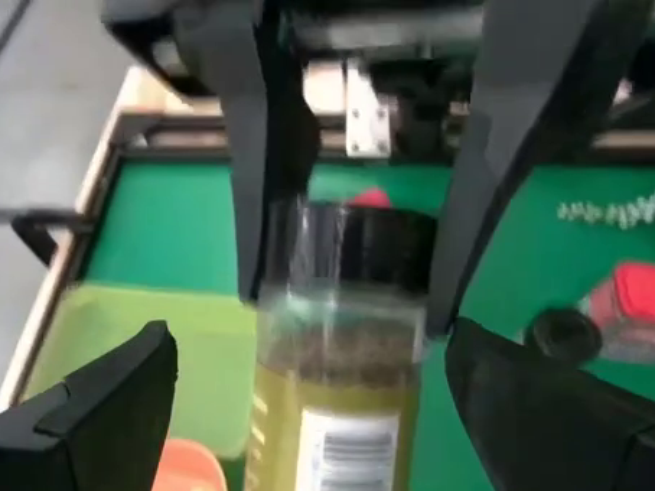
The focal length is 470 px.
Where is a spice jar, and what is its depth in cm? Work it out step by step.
Location: (341, 312)
Endpoints: (257, 357), (418, 373)
Size in pixels = sqrt((418 - 257)^2 + (373 - 357)^2) = 162 px
Actual size ≈ 3.9 cm
Distance from the camera = focal length * actual size / size in pixels = 470 * 3.9 / 162 = 11.3 cm
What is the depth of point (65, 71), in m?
2.07
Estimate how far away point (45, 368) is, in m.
0.40
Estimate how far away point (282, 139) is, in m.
0.13
